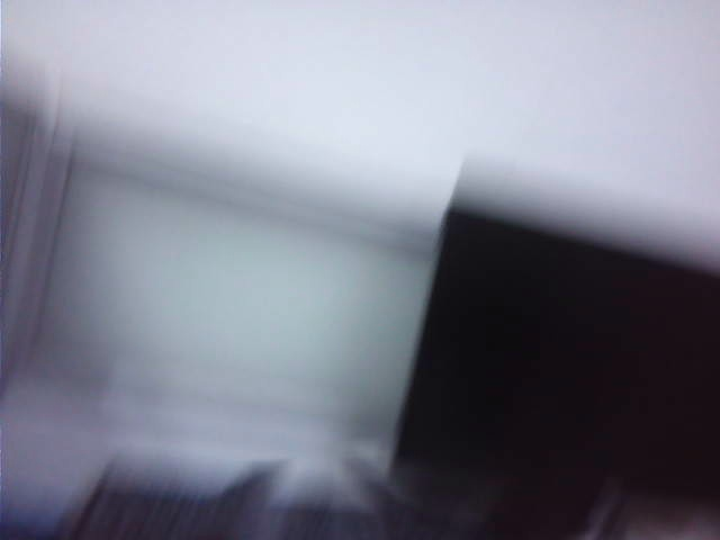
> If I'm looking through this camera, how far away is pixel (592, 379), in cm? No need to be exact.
61 centimetres.
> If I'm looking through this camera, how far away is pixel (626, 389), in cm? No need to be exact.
62 centimetres.
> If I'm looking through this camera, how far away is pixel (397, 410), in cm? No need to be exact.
68 centimetres.
